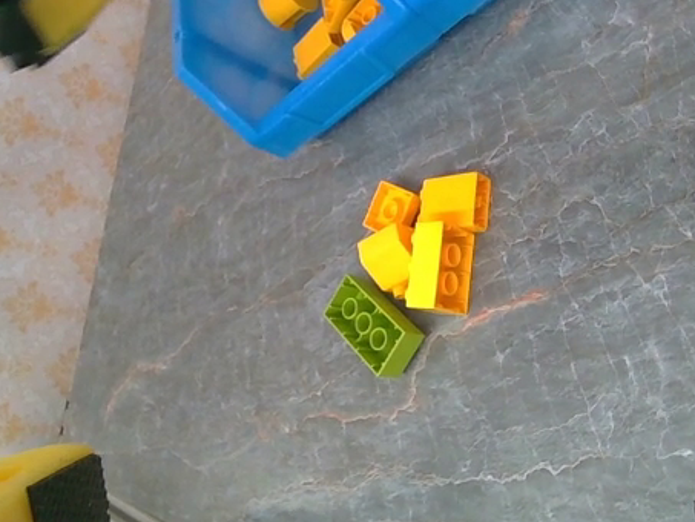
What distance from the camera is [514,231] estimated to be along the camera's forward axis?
32.4cm

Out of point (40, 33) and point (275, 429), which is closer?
point (40, 33)

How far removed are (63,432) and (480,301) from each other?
0.55m

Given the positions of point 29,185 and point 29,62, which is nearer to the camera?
point 29,62

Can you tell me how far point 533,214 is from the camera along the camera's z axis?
318 millimetres

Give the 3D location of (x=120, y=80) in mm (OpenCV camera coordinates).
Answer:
(-303, -242, 823)

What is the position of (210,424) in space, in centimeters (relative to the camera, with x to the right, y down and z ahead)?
(-10.8, 13.0, 49.2)

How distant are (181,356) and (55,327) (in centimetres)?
31.1

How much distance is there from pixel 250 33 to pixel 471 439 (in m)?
0.34

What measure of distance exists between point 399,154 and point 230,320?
7.99 inches

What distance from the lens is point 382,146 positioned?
0.41 meters

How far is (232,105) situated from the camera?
416 millimetres

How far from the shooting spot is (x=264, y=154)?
1.690 feet

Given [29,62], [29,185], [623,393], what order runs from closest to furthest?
[623,393] < [29,62] < [29,185]

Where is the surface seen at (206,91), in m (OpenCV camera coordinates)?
(-0.094, -0.114, 0.408)

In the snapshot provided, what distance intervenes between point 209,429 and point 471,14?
0.37 metres

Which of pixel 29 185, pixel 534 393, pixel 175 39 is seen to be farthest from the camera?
pixel 29 185

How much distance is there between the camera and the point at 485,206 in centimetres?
33.7

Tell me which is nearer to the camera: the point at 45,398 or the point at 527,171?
the point at 527,171

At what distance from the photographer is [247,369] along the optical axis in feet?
1.55

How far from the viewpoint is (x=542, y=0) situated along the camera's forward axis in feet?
1.11

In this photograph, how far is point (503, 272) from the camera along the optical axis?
324 millimetres

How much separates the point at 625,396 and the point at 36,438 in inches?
28.18
